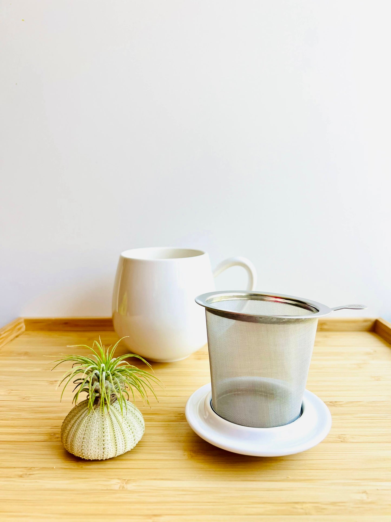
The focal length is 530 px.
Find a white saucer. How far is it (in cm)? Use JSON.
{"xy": [259, 436], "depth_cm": 32.5}
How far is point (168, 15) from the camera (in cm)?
53.4
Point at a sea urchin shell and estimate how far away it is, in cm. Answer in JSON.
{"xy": [101, 430], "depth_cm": 32.2}
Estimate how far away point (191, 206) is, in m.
0.564
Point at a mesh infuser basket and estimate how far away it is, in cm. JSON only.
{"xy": [259, 354], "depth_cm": 34.0}
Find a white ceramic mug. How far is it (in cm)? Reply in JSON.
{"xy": [166, 300], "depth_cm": 43.8}
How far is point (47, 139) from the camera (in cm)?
55.7
